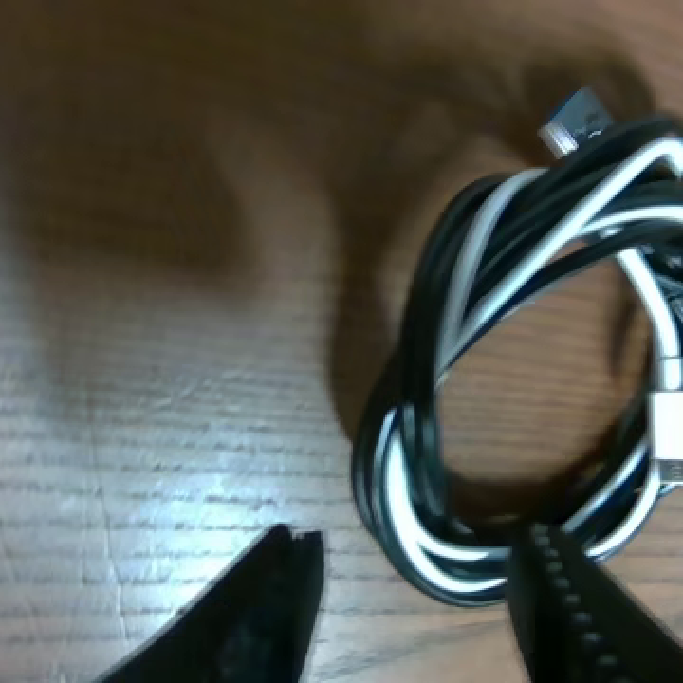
Up/down to aim the fingers at the silver plug at x=577, y=120 (camera frame): up
side offset from the gripper to the silver plug at x=577, y=120 (mm; count left as positive): -36
end effector to the silver plug at x=577, y=120 axial (mm): 72
